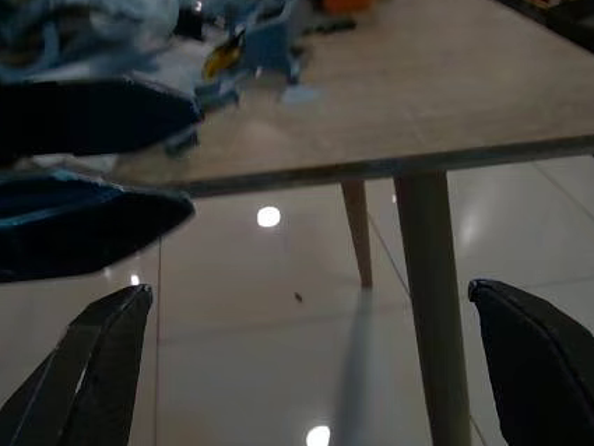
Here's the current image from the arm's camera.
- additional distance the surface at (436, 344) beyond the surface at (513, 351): 452 mm
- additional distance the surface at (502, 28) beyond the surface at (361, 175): 181 mm
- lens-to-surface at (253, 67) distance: 455 mm
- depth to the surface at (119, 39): 453 mm
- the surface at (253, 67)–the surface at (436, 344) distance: 305 mm
